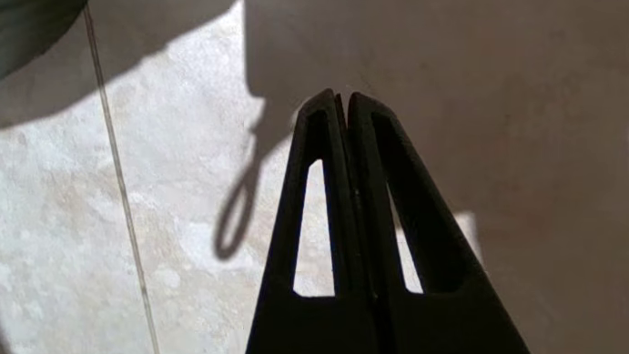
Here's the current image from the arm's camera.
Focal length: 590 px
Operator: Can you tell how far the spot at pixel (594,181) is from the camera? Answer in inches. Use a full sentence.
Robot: In camera coordinates, the spot at pixel (594,181) has a depth of 12.2 in.
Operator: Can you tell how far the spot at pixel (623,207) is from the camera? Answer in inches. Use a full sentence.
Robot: In camera coordinates, the spot at pixel (623,207) has a depth of 12.4 in.
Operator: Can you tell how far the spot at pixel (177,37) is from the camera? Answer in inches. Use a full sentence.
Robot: In camera coordinates, the spot at pixel (177,37) has a depth of 11.6 in.
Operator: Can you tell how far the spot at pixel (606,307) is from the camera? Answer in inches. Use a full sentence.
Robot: In camera coordinates, the spot at pixel (606,307) has a depth of 13.5 in.
